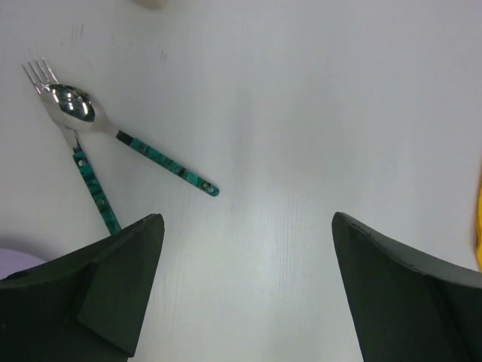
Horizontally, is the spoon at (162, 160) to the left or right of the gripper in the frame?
left

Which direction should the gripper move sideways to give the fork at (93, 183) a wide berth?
right

